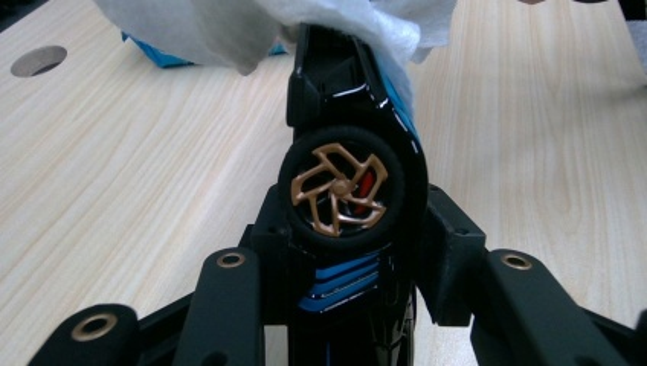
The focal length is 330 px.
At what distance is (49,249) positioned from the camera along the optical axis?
19.8 centimetres

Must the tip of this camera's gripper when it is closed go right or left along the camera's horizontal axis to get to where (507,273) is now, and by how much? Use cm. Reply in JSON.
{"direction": "right", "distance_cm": 2.6}

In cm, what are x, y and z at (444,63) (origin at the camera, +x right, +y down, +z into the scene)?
(10.1, -10.0, 27.5)

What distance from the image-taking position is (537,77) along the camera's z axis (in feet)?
0.85

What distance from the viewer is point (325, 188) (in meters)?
0.07

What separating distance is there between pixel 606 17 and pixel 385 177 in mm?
364

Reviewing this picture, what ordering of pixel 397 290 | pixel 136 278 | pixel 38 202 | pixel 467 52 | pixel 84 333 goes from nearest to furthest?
pixel 84 333 < pixel 397 290 < pixel 136 278 < pixel 38 202 < pixel 467 52

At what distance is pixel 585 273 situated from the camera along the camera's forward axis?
170 mm

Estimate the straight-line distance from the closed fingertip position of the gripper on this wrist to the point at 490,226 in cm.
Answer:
11.5

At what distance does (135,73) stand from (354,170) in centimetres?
30.0

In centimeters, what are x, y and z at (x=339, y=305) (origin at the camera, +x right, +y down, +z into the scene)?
(0.4, 2.8, 7.6)

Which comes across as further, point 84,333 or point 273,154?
point 273,154

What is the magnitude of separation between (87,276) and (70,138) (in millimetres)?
126

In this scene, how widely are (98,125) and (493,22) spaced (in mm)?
354

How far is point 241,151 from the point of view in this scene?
23.3 cm

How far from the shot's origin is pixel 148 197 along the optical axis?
215 millimetres

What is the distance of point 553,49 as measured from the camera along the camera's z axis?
0.908 ft

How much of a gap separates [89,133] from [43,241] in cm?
9.2

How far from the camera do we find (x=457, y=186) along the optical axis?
0.20 m

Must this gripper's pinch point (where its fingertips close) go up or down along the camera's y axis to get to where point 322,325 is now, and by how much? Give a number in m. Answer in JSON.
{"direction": "down", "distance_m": 0.026}

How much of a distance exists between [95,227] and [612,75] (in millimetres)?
385

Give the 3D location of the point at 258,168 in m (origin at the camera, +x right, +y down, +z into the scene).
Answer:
(-0.044, -0.010, 0.223)

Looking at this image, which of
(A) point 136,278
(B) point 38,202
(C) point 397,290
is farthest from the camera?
(B) point 38,202

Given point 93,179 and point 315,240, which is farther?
point 93,179

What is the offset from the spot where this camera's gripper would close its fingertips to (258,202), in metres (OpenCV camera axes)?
(-0.050, 0.004, 0.094)

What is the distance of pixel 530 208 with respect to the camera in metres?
0.19

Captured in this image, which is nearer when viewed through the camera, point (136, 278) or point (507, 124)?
point (136, 278)
